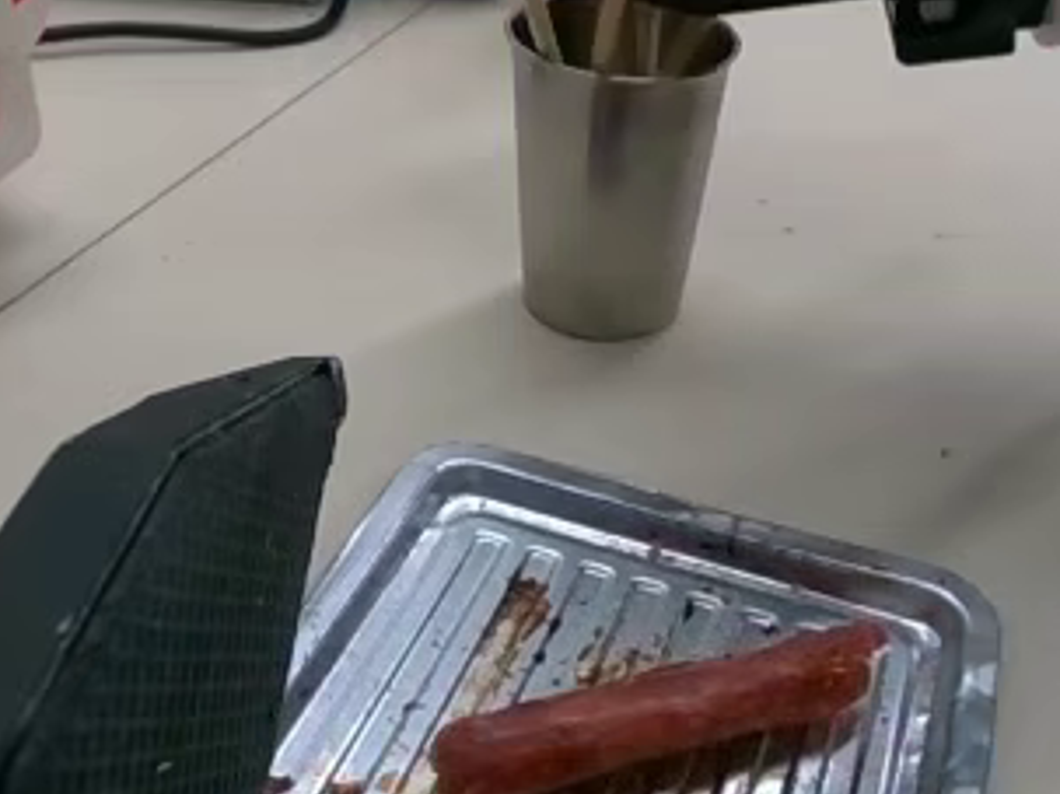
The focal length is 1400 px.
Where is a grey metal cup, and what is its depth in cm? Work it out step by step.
Location: (613, 148)
Endpoints: (517, 150), (702, 191)
Apparent size = √((702 − 517)² + (191 − 150)²) = 189 px
Actual size ≈ 5.1 cm
Depth = focal length × actual size ÷ apparent size = 1400 × 5.1 ÷ 189 = 37.8 cm
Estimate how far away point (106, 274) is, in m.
0.396
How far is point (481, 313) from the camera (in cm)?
40.2
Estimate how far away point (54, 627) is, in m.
0.063
